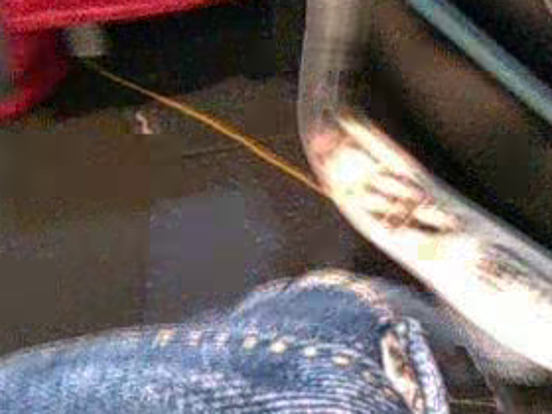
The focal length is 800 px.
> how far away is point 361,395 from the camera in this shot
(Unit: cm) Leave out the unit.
7.3
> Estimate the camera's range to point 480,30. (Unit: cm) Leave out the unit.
22.9
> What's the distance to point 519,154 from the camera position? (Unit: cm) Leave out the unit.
22.5
